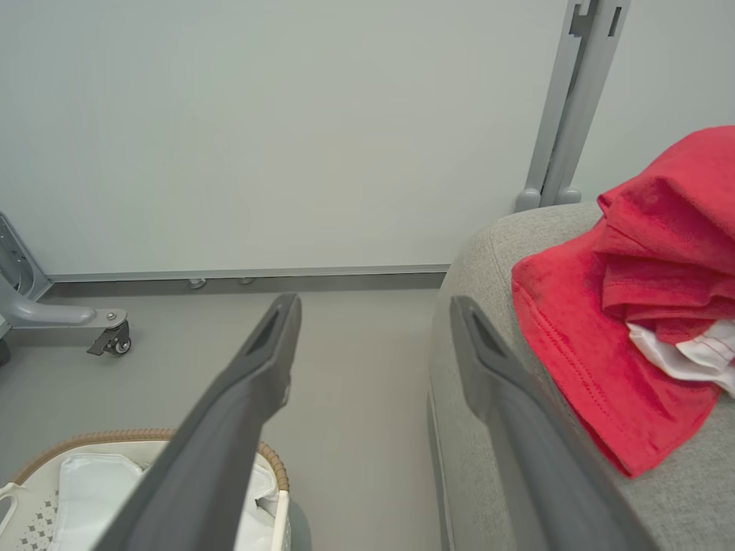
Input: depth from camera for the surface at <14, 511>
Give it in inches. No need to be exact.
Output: approx. 14 inches
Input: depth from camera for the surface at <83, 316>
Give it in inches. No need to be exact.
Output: approx. 25 inches
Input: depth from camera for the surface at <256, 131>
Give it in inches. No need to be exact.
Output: approx. 23 inches
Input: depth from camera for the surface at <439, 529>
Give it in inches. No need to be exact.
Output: approx. 18 inches
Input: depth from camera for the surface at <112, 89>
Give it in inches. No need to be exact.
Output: approx. 21 inches
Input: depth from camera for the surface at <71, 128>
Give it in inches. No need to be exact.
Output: approx. 22 inches
